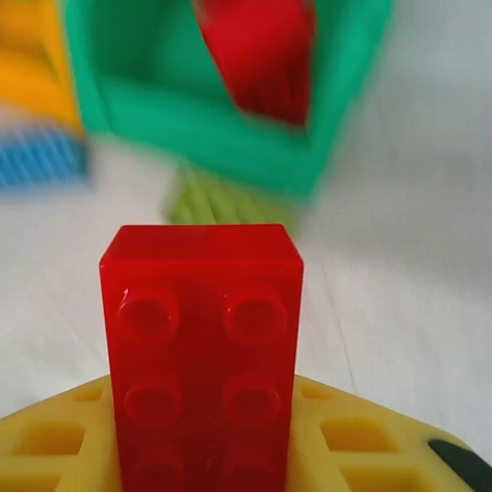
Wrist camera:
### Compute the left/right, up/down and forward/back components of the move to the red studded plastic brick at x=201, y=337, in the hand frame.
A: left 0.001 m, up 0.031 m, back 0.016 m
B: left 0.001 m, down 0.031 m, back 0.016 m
A

